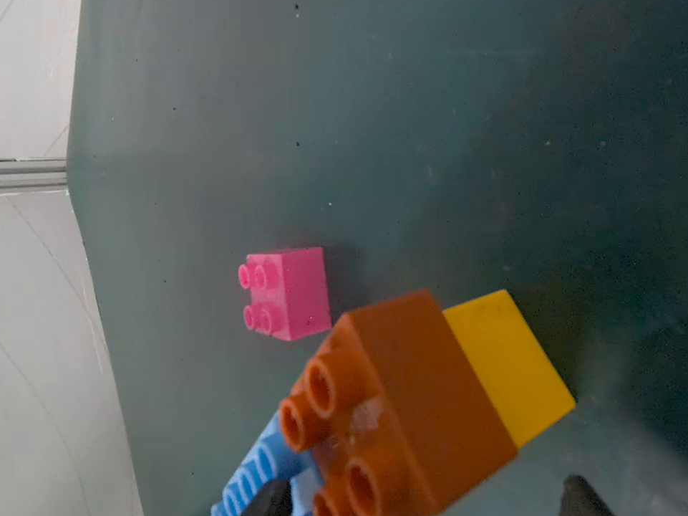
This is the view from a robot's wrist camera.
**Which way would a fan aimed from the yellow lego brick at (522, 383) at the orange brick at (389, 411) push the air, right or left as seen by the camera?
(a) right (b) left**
(b)

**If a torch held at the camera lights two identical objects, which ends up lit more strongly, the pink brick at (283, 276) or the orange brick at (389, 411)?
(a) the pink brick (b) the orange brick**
(b)

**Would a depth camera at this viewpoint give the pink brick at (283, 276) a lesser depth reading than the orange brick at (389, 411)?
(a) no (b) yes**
(a)

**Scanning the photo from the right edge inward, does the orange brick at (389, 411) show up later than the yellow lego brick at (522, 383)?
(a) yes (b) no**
(a)

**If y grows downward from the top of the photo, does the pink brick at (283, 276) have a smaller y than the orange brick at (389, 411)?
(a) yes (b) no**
(a)

